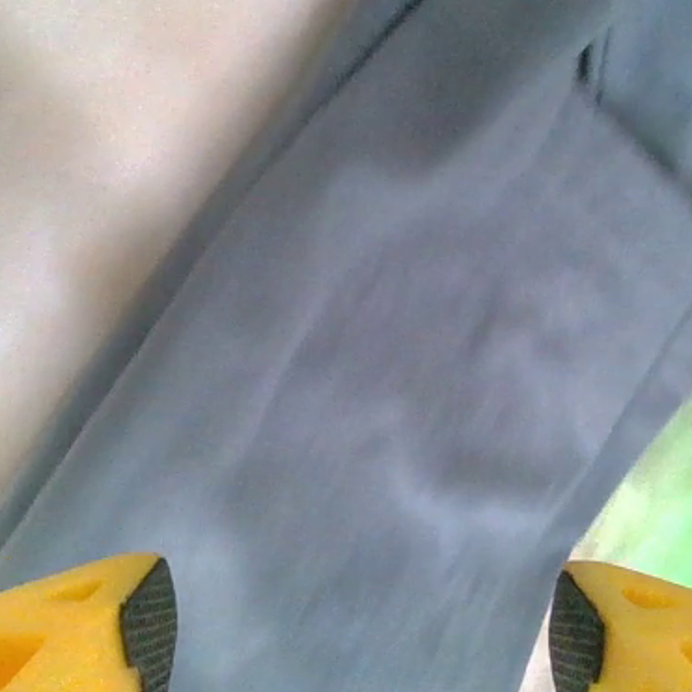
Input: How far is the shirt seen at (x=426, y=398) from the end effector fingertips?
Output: 8.7 cm
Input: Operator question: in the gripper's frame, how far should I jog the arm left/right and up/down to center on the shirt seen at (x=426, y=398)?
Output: 1.5 cm right and 2.1 cm down
